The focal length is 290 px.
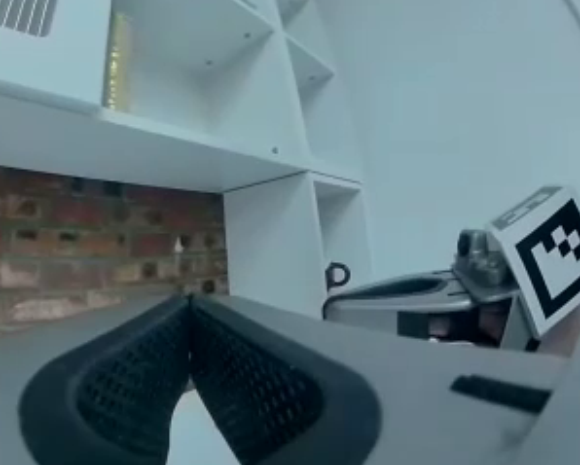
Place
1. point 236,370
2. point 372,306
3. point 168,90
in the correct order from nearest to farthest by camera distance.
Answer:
point 236,370, point 372,306, point 168,90

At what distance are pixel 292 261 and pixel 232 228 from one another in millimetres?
174

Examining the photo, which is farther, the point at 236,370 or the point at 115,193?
the point at 115,193

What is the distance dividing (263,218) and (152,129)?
0.373 m

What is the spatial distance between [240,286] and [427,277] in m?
0.479

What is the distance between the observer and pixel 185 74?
649mm

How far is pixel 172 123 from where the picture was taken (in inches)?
23.77

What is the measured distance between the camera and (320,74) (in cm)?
80.7

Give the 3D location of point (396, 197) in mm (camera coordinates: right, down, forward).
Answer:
(316, -94, 906)

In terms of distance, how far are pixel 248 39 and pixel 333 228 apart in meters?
0.550

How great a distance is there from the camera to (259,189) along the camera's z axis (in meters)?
0.645

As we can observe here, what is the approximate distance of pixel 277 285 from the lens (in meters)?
0.622

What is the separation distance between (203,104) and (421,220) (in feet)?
2.258

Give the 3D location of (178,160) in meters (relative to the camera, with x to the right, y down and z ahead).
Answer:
(-0.163, -0.104, 0.407)

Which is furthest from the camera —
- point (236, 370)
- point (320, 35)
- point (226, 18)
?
point (320, 35)

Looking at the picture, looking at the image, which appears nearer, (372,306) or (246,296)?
(372,306)

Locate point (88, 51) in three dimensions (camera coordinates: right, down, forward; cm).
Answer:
(-19.0, -17.3, 20.3)

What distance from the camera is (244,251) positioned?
2.206 feet

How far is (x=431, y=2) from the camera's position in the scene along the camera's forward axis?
0.807 metres

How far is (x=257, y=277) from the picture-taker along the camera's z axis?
0.650 m

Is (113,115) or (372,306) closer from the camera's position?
(372,306)

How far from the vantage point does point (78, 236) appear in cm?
48.4

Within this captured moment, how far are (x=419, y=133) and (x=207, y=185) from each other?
653mm
